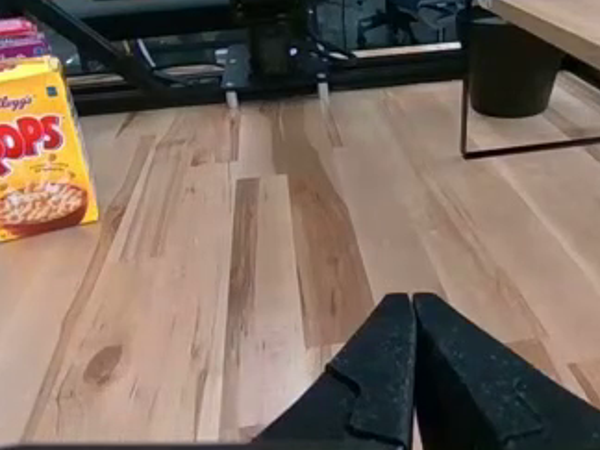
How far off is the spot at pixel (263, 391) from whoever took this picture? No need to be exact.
Approximately 31 centimetres.
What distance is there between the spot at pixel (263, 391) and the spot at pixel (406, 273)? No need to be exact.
Roughly 13 centimetres in a straight line.
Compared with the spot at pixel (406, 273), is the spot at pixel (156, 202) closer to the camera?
nope
